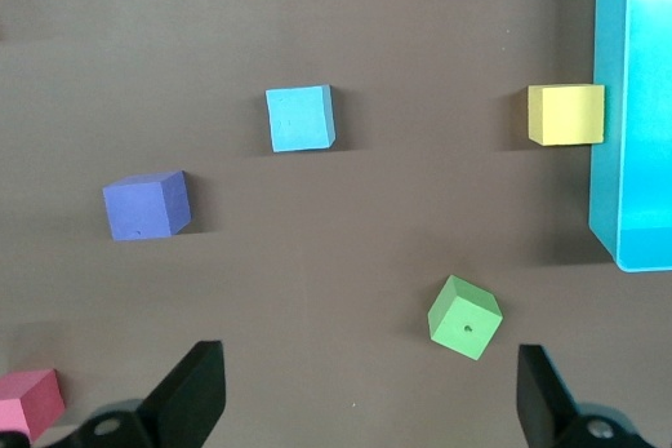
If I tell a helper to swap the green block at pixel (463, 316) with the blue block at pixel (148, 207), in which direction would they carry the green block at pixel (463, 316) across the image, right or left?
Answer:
Left.
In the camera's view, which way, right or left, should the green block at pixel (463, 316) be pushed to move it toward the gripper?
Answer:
Left.
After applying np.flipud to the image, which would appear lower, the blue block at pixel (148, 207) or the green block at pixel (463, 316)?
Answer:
The blue block.
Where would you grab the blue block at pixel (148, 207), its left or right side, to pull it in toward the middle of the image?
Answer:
Right.
